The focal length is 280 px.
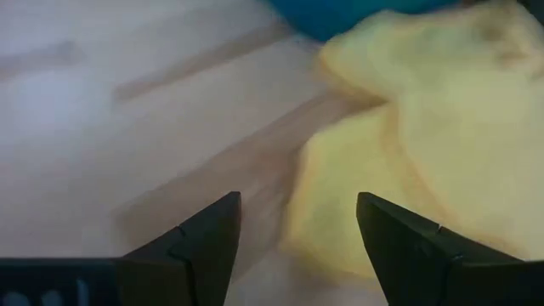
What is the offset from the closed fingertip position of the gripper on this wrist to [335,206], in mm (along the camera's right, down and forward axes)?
(17, 4, 11)

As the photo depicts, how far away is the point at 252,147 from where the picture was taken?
0.428 feet

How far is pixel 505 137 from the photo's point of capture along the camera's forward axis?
6.80 inches

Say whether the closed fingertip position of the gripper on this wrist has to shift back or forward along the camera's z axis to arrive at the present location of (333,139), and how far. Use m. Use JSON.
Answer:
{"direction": "forward", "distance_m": 0.024}

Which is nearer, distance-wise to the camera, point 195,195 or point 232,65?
point 195,195

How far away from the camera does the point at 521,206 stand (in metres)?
0.153

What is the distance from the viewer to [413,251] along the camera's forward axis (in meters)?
0.071

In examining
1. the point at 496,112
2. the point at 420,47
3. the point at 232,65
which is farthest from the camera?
the point at 420,47

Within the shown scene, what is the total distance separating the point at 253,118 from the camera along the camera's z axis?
5.47 inches

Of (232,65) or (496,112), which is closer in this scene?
(232,65)

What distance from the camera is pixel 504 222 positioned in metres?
0.143

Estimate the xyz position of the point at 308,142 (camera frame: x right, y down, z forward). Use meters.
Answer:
(0.017, -0.006, 0.132)

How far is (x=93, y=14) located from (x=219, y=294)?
15.2 centimetres

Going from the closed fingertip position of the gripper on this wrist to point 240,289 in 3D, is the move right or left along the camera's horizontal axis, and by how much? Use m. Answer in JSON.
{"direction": "left", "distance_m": 0.022}

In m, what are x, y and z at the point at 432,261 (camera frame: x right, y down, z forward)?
(0.037, 0.025, 0.063)

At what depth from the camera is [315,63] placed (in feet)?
0.570

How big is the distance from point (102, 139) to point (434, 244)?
12.1 centimetres

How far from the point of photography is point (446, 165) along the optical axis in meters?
0.143

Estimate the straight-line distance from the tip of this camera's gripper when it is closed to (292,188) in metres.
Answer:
0.017

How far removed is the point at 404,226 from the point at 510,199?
12.4cm

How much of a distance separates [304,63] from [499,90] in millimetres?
142

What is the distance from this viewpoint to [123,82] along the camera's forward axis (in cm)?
12.8

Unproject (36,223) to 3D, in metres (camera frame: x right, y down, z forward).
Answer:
(-0.079, 0.023, 0.092)

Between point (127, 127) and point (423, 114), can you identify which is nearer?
point (127, 127)

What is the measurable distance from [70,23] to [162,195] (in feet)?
0.338

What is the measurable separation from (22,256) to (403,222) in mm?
116

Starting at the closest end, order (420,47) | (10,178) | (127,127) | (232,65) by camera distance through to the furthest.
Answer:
(10,178) < (127,127) < (232,65) < (420,47)
